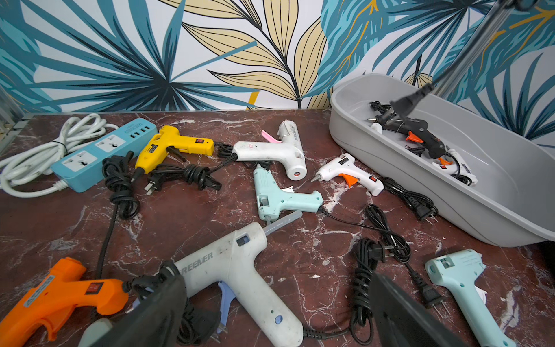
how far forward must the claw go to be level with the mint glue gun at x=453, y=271 Approx. 13.5 cm.
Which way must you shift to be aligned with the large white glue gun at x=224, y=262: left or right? Left.
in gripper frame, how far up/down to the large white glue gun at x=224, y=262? It's 11.3 cm down.
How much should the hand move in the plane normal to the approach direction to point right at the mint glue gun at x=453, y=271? The gripper should go 26.7 cm to the right and 16.9 cm down.
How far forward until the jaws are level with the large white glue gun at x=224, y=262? 10.6 cm or so.
